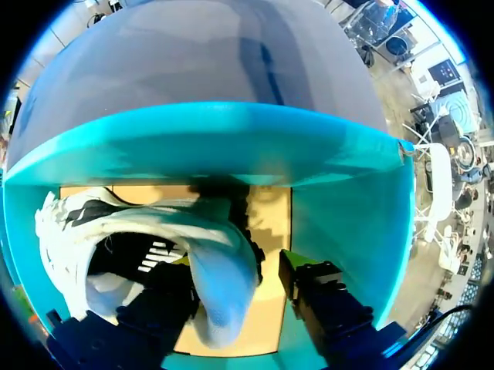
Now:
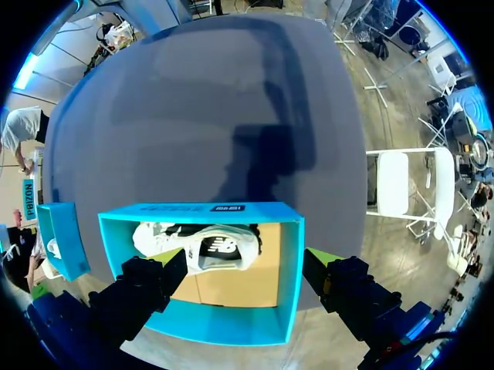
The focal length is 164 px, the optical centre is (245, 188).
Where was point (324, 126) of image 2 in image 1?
[338, 78]
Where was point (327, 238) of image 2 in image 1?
hidden
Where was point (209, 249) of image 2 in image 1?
[140, 267]
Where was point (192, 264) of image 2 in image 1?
[81, 298]
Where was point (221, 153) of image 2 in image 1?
[185, 88]
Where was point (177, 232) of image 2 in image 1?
[76, 219]
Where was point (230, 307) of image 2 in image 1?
[201, 356]
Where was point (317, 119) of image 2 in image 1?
[328, 69]
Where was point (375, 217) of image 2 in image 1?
hidden
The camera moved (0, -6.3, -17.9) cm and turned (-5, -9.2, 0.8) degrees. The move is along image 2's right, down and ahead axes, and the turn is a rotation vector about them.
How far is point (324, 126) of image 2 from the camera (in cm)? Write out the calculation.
In image 1: (338, 78)
Lens distortion: too large to triangulate
Estimated depth: about 33.5 cm
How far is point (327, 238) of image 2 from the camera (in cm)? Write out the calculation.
In image 1: hidden, so can't triangulate
Estimated depth: about 35.0 cm
